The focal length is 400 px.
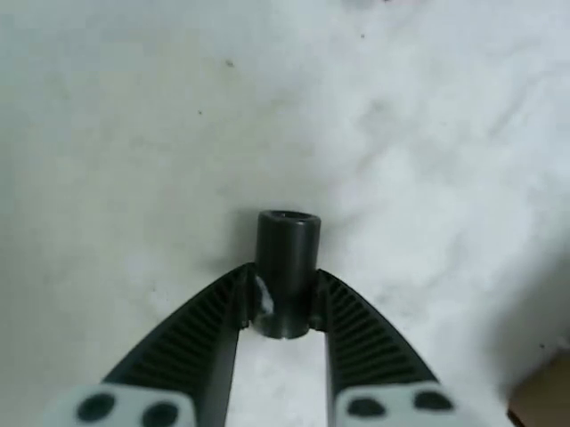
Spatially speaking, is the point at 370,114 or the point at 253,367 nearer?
the point at 370,114

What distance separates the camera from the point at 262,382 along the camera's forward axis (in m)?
0.137

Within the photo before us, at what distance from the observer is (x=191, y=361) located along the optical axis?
0.089 m

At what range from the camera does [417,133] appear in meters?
0.116

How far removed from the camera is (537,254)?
12.5 cm

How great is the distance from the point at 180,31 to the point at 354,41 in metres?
0.046

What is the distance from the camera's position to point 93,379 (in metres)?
0.134

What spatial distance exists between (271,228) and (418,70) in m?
0.059

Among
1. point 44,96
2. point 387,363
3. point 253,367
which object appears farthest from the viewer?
point 253,367

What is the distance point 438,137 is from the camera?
116 mm

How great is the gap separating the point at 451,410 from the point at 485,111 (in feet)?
0.263

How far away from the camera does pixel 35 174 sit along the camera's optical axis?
116 millimetres

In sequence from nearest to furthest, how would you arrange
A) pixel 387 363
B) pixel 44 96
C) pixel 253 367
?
pixel 387 363 → pixel 44 96 → pixel 253 367

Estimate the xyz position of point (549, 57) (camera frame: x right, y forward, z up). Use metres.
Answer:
(0.070, 0.110, 0.043)

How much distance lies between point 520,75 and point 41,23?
13.0cm

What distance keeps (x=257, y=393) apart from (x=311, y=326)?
0.040 meters

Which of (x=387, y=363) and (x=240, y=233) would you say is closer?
(x=387, y=363)

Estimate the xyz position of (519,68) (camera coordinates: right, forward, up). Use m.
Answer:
(0.062, 0.111, 0.040)

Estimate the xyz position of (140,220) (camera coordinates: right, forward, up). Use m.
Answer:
(-0.046, 0.120, -0.002)

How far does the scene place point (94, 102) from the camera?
0.111m

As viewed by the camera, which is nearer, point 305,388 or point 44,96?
point 44,96

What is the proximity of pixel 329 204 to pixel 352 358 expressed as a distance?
4.7cm

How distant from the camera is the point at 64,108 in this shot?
0.111 metres
